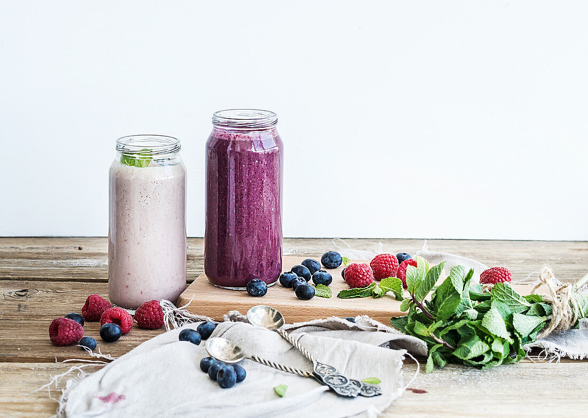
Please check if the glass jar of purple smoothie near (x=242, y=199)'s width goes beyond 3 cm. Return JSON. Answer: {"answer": true}
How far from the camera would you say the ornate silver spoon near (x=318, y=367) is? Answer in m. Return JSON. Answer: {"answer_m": 0.618}
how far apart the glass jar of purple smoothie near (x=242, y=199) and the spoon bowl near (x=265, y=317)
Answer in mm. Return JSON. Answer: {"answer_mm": 98}
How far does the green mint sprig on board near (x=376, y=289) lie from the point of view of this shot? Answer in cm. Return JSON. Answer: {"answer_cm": 72.9}
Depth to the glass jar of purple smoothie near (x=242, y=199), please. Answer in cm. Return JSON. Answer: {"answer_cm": 73.2}
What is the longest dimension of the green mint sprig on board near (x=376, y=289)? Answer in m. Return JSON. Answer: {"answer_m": 0.052}
